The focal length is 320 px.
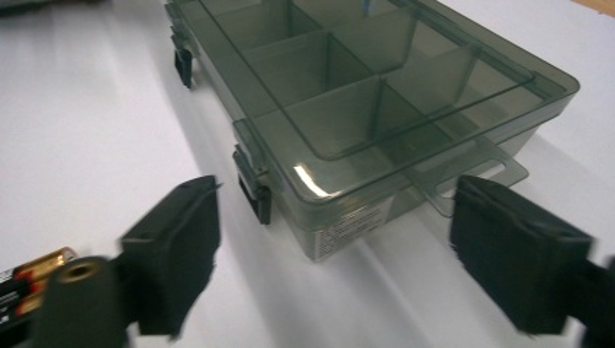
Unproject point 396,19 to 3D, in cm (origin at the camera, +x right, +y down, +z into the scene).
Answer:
(5.3, -9.1, 18.5)

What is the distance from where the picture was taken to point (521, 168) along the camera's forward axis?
11.9cm

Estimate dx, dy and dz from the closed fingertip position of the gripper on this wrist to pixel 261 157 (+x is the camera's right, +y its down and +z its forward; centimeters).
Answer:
(-2.6, -1.3, 0.6)

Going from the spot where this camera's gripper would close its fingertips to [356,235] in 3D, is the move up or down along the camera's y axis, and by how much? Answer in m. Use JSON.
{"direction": "down", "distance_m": 0.020}

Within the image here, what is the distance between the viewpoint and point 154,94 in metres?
0.207

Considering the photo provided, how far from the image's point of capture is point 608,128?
18.1cm

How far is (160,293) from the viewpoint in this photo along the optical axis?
61 millimetres

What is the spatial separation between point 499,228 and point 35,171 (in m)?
0.214

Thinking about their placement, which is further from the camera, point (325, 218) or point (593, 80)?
point (593, 80)

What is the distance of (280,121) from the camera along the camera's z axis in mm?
121

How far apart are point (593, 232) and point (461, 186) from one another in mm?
105

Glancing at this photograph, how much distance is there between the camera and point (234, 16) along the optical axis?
0.188m

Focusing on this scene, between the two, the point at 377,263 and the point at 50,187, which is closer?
the point at 377,263

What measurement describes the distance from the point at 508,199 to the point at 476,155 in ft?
0.172

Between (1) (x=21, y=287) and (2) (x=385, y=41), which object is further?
(2) (x=385, y=41)

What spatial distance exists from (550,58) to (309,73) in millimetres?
180

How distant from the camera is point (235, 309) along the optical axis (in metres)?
0.124

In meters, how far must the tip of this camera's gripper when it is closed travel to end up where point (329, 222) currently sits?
0.013

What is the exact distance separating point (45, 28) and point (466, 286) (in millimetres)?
358

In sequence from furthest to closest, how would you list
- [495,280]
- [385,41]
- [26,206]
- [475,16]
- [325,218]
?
[475,16], [385,41], [26,206], [325,218], [495,280]

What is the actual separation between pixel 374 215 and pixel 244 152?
0.193ft

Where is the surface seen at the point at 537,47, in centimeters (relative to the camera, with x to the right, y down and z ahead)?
(17.2, -9.5, 23.4)

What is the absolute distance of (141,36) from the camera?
0.835 feet

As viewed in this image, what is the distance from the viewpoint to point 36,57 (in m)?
0.238

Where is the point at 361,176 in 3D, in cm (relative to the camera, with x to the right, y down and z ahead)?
(1.8, 0.1, 10.3)

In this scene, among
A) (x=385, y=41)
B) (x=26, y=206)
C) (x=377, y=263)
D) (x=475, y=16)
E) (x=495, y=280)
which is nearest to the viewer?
(x=495, y=280)

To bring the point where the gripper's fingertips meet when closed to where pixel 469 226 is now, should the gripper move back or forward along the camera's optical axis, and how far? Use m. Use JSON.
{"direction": "back", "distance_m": 0.029}
